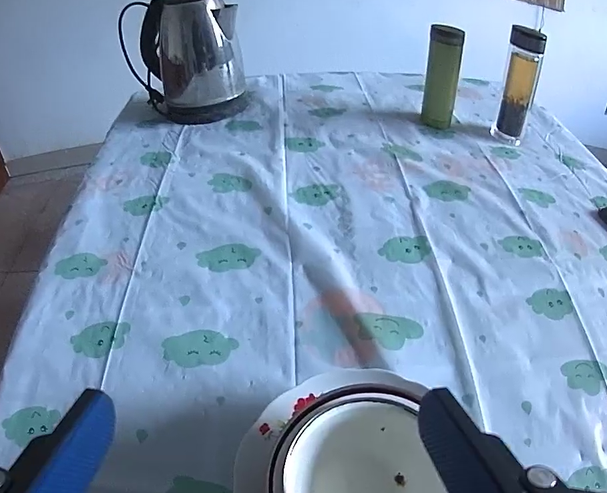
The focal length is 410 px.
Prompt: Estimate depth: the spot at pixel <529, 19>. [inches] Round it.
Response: 67

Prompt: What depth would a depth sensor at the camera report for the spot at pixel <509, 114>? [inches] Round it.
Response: 25

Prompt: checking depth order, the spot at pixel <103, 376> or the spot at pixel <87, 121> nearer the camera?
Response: spot at pixel <103, 376>

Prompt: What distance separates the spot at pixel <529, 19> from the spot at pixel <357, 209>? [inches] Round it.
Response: 80

